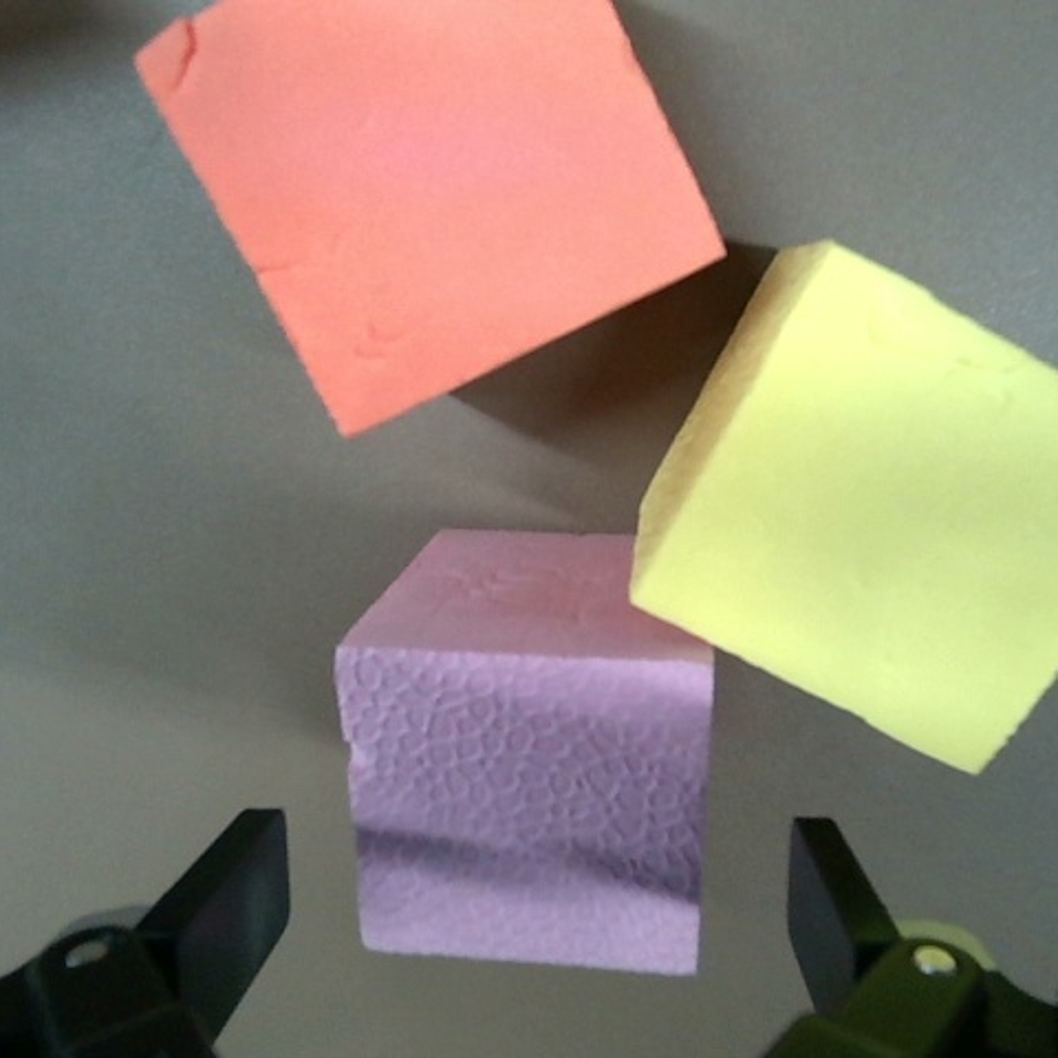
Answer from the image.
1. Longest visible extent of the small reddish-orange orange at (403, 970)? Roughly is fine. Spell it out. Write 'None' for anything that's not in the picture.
None
